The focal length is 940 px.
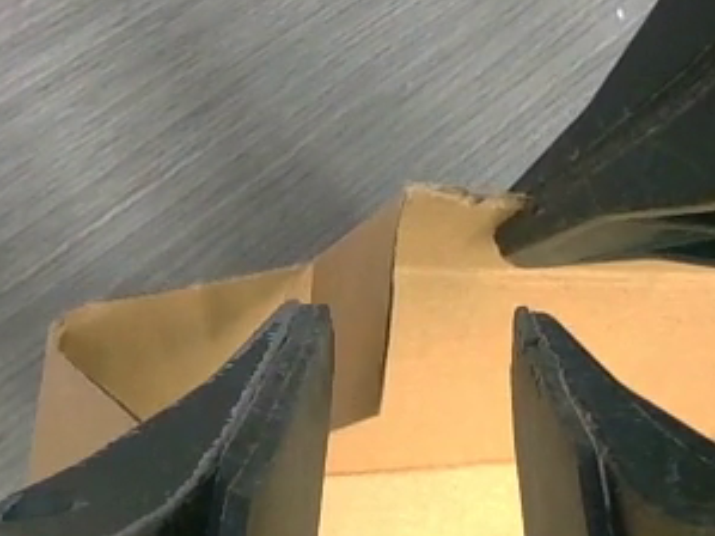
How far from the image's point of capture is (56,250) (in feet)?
0.926

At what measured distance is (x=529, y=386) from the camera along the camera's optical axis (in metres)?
0.121

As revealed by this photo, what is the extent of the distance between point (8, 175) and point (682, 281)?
192mm

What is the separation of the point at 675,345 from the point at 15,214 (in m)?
0.193

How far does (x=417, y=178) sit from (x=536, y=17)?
79mm

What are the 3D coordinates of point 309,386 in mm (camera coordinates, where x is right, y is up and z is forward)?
(-6, -15, 122)

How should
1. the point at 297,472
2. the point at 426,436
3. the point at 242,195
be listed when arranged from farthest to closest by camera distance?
the point at 242,195 > the point at 426,436 > the point at 297,472

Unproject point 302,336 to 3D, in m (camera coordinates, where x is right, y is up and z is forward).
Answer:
(-0.007, -0.009, 0.131)

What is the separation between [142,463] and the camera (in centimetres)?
8.8

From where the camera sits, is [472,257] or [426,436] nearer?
[472,257]

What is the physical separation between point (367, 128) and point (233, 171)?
0.155 ft

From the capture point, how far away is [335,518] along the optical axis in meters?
0.277

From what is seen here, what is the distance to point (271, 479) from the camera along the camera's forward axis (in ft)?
0.315

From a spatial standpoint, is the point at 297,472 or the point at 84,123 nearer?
the point at 297,472

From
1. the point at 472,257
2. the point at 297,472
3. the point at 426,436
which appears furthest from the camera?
the point at 426,436

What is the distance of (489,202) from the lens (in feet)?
0.563

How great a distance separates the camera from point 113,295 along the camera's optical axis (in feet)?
0.935

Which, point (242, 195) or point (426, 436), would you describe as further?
point (242, 195)

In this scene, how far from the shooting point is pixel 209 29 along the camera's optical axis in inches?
11.87

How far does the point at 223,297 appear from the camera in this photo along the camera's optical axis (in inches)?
7.62

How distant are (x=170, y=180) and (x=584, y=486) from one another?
0.753 feet

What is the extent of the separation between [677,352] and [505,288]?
81 millimetres

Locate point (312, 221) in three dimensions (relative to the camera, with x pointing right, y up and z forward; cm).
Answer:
(-1.4, 1.5, 30.4)
